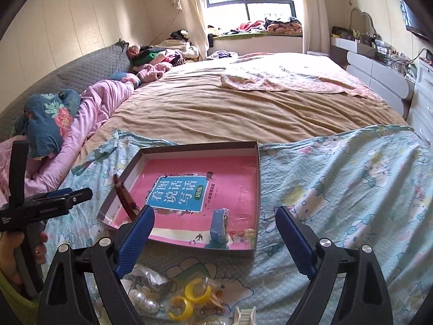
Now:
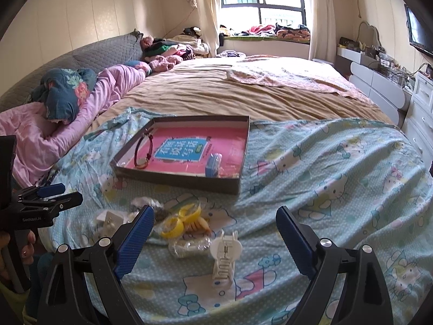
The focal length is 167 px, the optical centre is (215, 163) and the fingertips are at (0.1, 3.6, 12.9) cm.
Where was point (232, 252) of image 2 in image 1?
out of view
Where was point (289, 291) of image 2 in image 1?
out of view
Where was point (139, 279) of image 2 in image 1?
out of view
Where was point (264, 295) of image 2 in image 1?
out of view
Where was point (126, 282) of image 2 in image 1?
out of view
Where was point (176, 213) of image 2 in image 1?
[182, 289]
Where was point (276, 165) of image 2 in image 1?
[297, 214]
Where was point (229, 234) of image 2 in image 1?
[245, 307]
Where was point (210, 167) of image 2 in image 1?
[217, 230]
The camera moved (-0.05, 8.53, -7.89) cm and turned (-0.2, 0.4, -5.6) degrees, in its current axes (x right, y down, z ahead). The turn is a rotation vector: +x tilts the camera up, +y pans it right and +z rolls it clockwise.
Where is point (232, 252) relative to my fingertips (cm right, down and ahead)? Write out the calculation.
In image 1: out of view, so can't triangulate
Depth ≈ 18.1 cm
Right of the camera ≈ 2.1 cm
Down from the camera ≈ 10.8 cm
From the fingertips = (right, down, depth) - fingertips = (2.1, 10.8, 18.1) - (0.1, 3.6, 12.9) = (2.0, 7.2, 5.2) cm
Between the fingers? no
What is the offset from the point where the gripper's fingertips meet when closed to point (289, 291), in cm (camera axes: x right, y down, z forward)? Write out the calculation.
In image 1: out of view, so can't triangulate
Depth ≈ 14.2 cm
Right of the camera ≈ 9.0 cm
Down from the camera ≈ 15.6 cm
From the fingertips = (right, down, depth) - fingertips = (9.0, 15.6, 14.2) - (0.1, 3.6, 12.9) = (8.9, 12.0, 1.3) cm
Between the fingers? no
